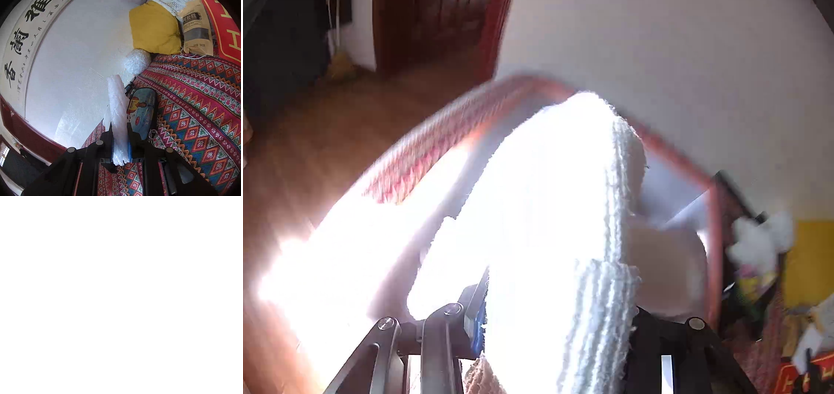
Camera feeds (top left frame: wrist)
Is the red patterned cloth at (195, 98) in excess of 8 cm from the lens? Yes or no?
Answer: yes
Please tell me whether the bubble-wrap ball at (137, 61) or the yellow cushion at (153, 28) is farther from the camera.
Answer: the bubble-wrap ball
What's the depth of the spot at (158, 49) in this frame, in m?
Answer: 0.441 m
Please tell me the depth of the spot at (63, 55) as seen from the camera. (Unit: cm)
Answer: 52.6 cm
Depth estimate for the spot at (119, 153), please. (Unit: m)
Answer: 0.086 m
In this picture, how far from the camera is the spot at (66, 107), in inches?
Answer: 27.2 in
